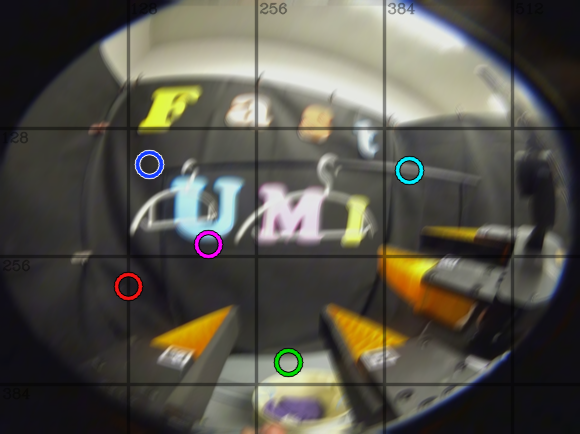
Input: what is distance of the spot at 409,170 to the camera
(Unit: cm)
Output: 36.7 cm
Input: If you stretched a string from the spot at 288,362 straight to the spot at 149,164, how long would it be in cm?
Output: 148.5 cm
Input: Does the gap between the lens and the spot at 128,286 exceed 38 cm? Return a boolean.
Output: true
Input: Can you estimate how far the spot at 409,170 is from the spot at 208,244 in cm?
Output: 83.1 cm
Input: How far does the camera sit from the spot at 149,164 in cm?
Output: 69.6 cm
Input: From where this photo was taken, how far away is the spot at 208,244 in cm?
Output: 82.2 cm
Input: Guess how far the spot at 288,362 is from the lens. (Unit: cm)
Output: 87.9 cm
